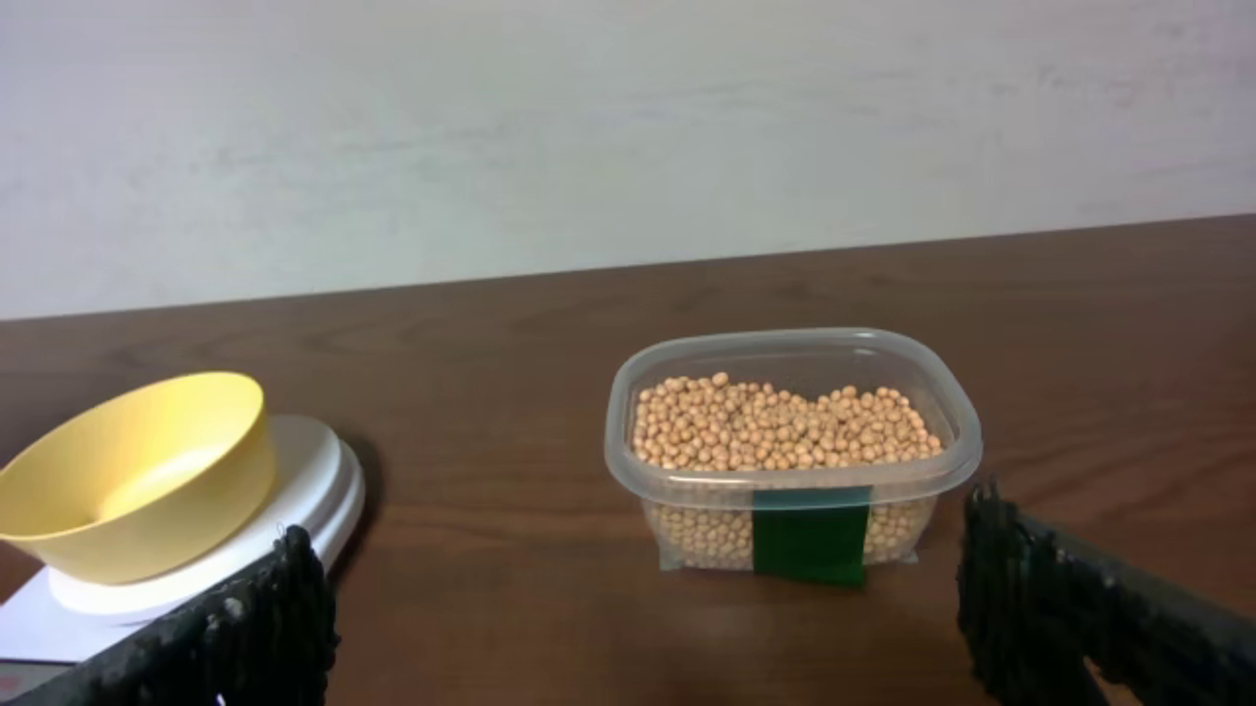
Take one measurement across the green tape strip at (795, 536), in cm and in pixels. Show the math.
Actual size ≈ 4.6 cm
Edge pixels: (754, 536), (864, 536)
Apparent size = 864 - 754 = 110 px
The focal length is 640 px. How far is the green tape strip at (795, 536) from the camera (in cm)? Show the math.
Depth = focal length * actual size / apparent size = 640 * 4.6 / 110 = 26.8 cm
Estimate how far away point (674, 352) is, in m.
0.342
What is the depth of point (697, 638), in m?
0.272
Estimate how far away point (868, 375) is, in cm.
32.6
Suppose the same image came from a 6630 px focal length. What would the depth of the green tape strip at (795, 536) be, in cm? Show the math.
Depth = focal length * actual size / apparent size = 6630 * 4.6 / 110 = 277.3 cm
